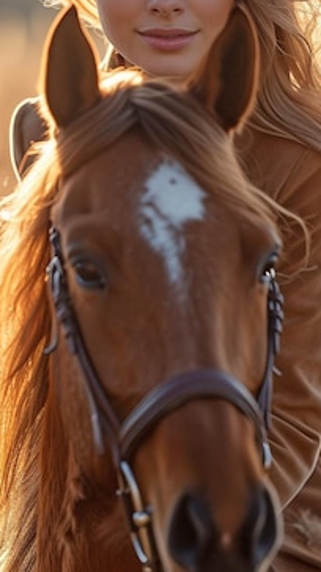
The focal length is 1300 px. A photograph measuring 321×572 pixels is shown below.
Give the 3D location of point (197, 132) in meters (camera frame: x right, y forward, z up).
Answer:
(0.07, 2.56, 0.30)

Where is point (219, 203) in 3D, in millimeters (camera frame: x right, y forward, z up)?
(111, 2453, 156)

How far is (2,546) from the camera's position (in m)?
3.18

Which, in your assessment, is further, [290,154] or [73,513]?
[290,154]

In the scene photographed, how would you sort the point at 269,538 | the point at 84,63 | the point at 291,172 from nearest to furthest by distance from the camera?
the point at 269,538, the point at 84,63, the point at 291,172

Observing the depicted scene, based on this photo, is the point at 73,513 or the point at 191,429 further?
the point at 73,513

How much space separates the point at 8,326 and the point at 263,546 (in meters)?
0.88

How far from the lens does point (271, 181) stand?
3.30m

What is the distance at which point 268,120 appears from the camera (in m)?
3.45

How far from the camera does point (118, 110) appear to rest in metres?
2.61

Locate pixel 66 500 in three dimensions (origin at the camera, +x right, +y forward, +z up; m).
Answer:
(-0.19, 2.72, -0.44)

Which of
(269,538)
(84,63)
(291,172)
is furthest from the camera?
(291,172)

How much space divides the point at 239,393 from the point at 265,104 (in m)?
1.36

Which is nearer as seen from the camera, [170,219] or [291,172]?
[170,219]

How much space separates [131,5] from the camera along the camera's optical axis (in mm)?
3760

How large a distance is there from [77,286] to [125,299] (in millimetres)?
138

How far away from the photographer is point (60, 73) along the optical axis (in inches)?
106

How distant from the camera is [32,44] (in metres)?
14.2

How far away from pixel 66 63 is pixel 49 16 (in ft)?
51.0

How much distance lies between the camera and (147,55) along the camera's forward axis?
3780 millimetres

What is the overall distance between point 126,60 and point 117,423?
5.78ft

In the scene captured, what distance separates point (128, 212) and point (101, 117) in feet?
0.96

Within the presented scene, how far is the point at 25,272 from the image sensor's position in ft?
9.13
